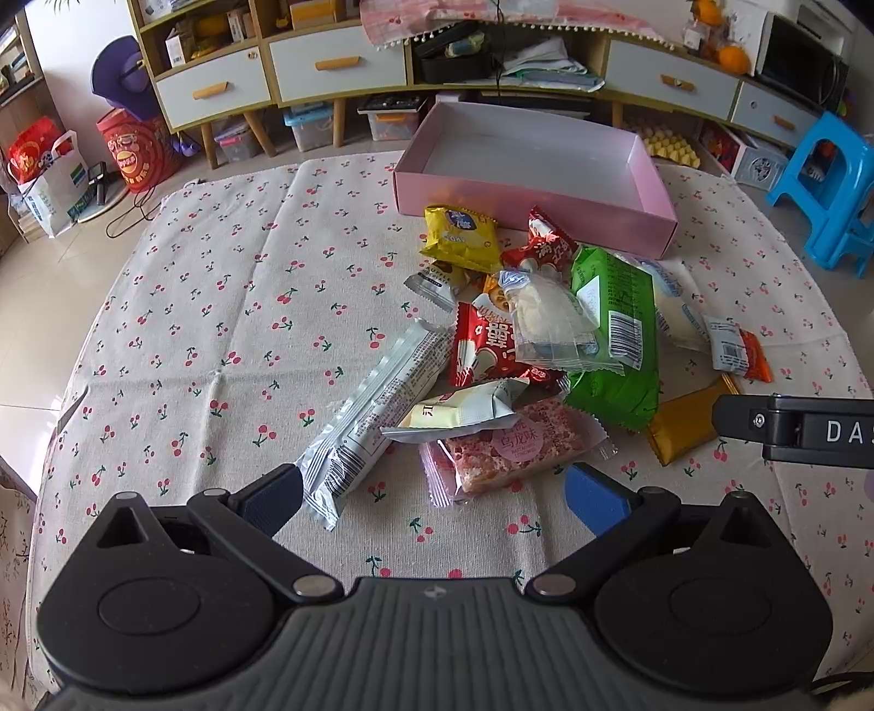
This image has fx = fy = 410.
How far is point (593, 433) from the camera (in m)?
0.22
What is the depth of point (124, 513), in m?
0.07
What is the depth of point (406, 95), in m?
0.96
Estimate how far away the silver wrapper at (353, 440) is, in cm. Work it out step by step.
Real size: about 13.0 cm
Endpoints: (307, 508), (433, 324)
Size in pixels = sqrt((433 - 307)^2 + (508 - 324)^2) = 223 px
Depth = focal length * real size / size in pixels = 410 * 13.0 / 223 = 23.9 cm
